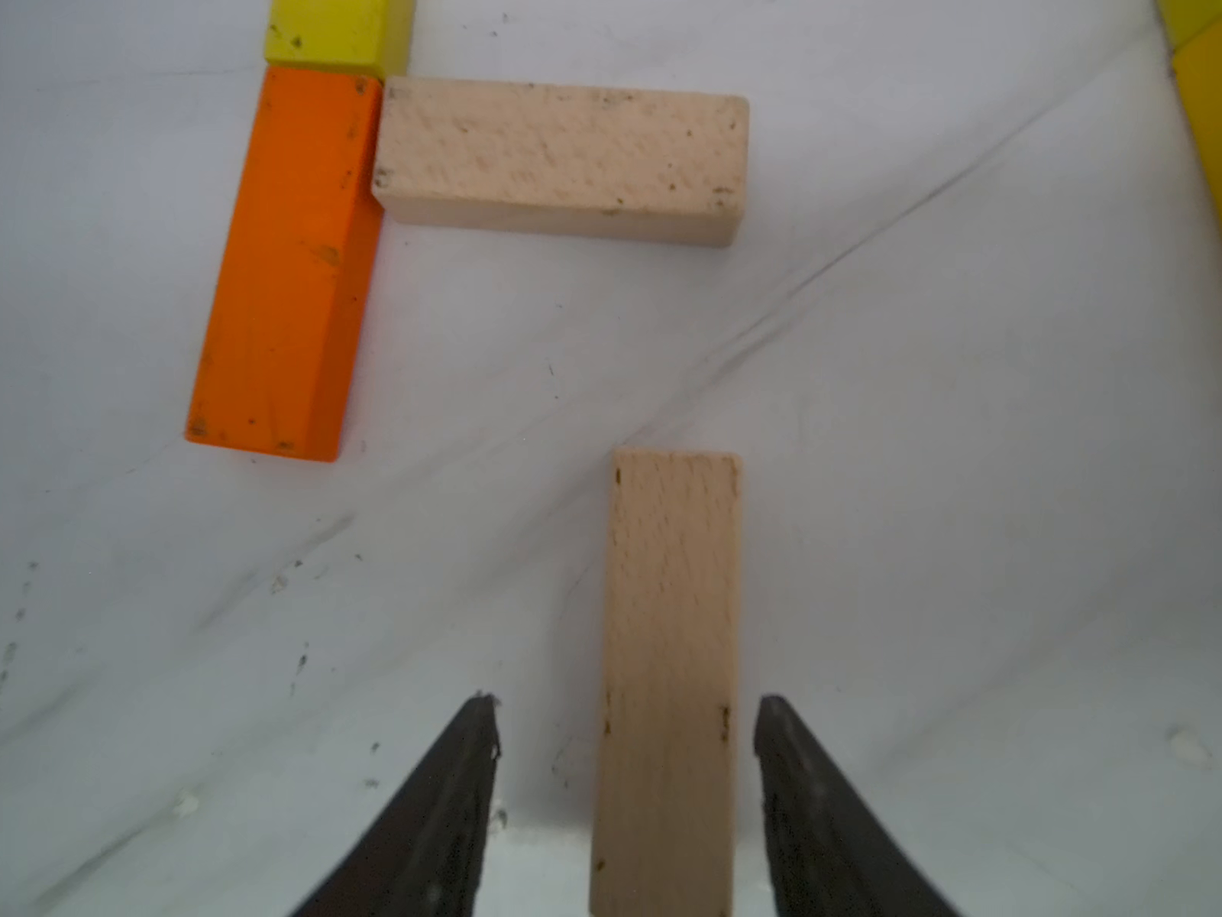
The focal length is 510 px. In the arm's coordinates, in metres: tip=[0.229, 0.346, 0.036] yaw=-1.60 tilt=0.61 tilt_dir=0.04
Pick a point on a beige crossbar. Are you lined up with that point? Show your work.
Beige crossbar: pixel (564, 158)
Spot straight below the gripper: (626, 723)
Error right in the image ≈ -0.015 m
Error up in the image ≈ 0.114 m
Image right, in the arm's axes = (cos(yaw), sin(yaw)) = (cos(-1.60), sin(-1.60)) = (-0.029, -1.000)
Image up, in the arm's axes = (-sin(yaw), cos(yaw)) = (1.000, -0.029)
Move = error right × image right + error up × image up = -0.015 × (-0.029, -1.000) + 0.114 × (1.000, -0.029) = (0.114, 0.012) m
Goal = tip + move = (0.229, 0.346) + (0.114, 0.012) = (0.343, 0.358) m
Distance to move = √(0.114² + 0.012²) = 0.115 m
Lined up (within 0.02 m)? 0.115 ≥ 0.02, so no
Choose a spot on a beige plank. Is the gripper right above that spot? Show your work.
Beige plank: pixel (670, 636)
Spot straight below the gripper: (626, 723)
Error right in the image ≈ 0.010 m
Error up in the image ≈ 0.015 m
Image right, in the arm's axes = (cos(yaw), sin(yaw)) = (cos(-1.60), sin(-1.60)) = (-0.029, -1.000)
Image up, in the arm's axes = (-sin(yaw), cos(yaw)) = (1.000, -0.029)
Move = error right × image right + error up × image up = 0.010 × (-0.029, -1.000) + 0.015 × (1.000, -0.029) = (0.015, -0.010) m
Goal = tip + move = (0.229, 0.346) + (0.015, -0.010) = (0.244, 0.336) m
Distance to move = √(0.015² + (-0.010)²) = 0.018 m
Lined up (within 0.02 m)? 0.018 < 0.02, so yes
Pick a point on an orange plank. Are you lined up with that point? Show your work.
Orange plank: pixel (285, 261)
Spot straight below the gripper: (626, 723)
Error right in the image ≈ -0.078 m
Error up in the image ≈ 0.090 m
Image right, in the arm's axes = (cos(yaw), sin(yaw)) = (cos(-1.60), sin(-1.60)) = (-0.029, -1.000)
Image up, in the arm's axes = (-sin(yaw), cos(yaw)) = (1.000, -0.029)
Move = error right × image right + error up × image up = -0.078 × (-0.029, -1.000) + 0.090 × (1.000, -0.029) = (0.092, 0.075) m
Goal = tip + move = (0.229, 0.346) + (0.092, 0.075) = (0.321, 0.421) m
Distance to move = √(0.092² + 0.075²) = 0.119 m
Lined up (within 0.02 m)? 0.119 ≥ 0.02, so no
